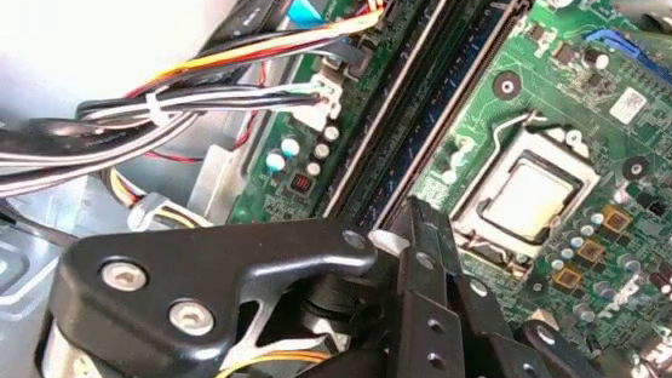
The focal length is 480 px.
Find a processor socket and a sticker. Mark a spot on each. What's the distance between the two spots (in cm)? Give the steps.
Processor socket: pixel (523, 196), depth ≈ 22.4 cm
Sticker: pixel (631, 102), depth ≈ 20.8 cm
Offset in the image plane ≈ 5.8 cm
Depth offset = 22.4 − 20.8 = 1.6 cm
Straight-line distance = √(offset in the image plane² + depth offset²) = √(5.8² + 1.6²) = 6.0 cm
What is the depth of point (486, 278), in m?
0.253
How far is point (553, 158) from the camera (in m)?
0.215
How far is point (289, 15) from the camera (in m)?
0.154
